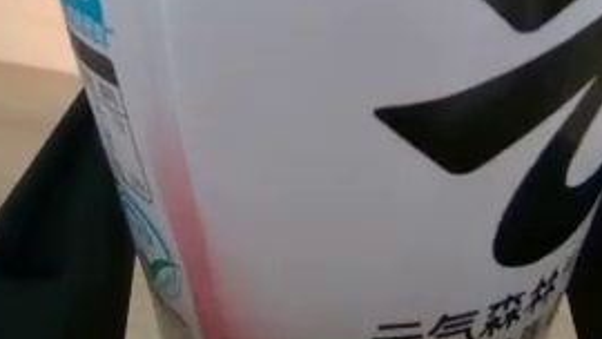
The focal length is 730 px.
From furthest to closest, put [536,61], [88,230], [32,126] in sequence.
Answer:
[32,126]
[88,230]
[536,61]

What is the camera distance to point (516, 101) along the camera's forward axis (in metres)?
0.067

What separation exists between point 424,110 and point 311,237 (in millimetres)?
17

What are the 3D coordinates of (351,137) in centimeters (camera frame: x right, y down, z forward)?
(0.5, -0.3, 6.6)

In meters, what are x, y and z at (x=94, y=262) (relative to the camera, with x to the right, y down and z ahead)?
(-0.023, 0.010, 0.084)

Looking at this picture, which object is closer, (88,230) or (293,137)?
(293,137)

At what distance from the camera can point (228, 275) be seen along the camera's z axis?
7.6 centimetres

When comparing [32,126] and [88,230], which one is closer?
[88,230]

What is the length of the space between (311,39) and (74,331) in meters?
0.039

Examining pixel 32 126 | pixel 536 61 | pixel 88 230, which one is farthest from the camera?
pixel 32 126

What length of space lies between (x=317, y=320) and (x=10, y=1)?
64.7 cm

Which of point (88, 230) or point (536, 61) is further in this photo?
point (88, 230)

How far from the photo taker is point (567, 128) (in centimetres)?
7.1

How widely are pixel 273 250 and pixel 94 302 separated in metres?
0.023

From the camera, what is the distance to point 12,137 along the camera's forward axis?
1.748 ft

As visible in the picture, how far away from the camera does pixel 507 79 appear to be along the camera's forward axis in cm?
6.5

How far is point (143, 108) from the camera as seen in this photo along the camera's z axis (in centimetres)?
6.8

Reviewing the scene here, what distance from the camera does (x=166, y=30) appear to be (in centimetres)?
6.2

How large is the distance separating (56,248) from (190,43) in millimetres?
36

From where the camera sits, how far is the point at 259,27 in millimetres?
60

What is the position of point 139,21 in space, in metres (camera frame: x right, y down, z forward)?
(-0.014, -0.013, 0.063)

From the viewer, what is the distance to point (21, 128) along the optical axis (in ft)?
1.790
